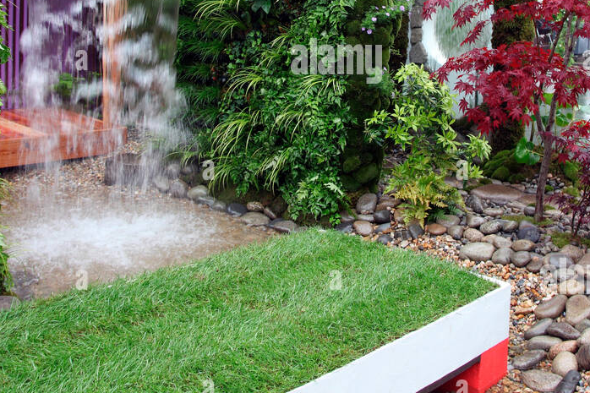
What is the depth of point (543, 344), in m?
3.875
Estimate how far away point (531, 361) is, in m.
3.775
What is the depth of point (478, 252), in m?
4.793
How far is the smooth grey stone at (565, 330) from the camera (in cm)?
391.8
